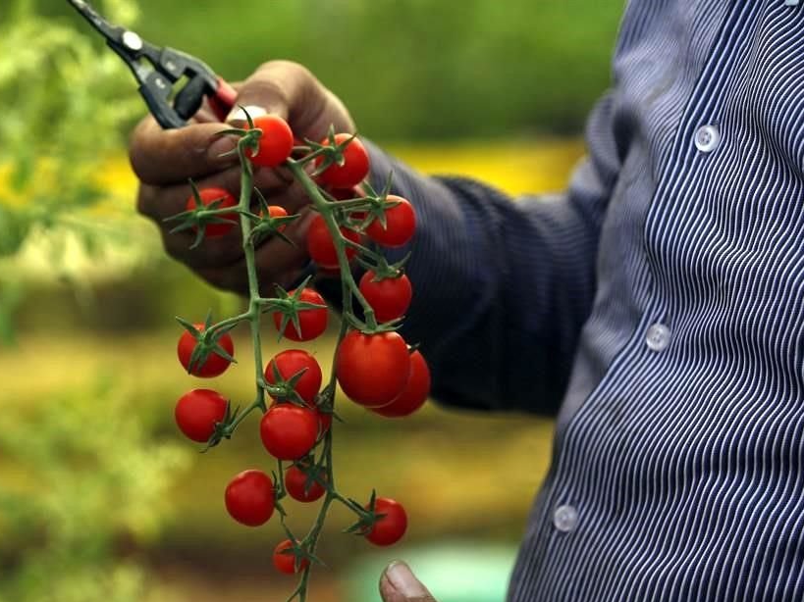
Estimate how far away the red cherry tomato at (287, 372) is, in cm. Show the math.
Edges: (267, 363), (319, 390)
Physical size ≈ 2.2 cm
Apparent size = √((319 - 267)² + (390 - 363)²) = 59 px
Focal length ≈ 2780 px
Depth = focal length · physical size / apparent size = 2780 · 2.2 / 59 = 103.7 cm
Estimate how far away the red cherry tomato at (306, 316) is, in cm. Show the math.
Edges: (273, 314), (329, 314)
Physical size ≈ 2.1 cm
Apparent size = 329 - 273 = 56 px
Depth = focal length · physical size / apparent size = 2780 · 2.1 / 56 = 104.2 cm
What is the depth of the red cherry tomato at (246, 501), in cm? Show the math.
Edges: (249, 469), (249, 527)
Physical size ≈ 2.2 cm
Apparent size = 527 - 469 = 58 px
Depth = focal length · physical size / apparent size = 2780 · 2.2 / 58 = 105.4 cm
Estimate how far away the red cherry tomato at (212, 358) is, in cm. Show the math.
Edges: (176, 353), (234, 353)
Physical size ≈ 2.2 cm
Apparent size = 234 - 176 = 58 px
Depth = focal length · physical size / apparent size = 2780 · 2.2 / 58 = 105.4 cm
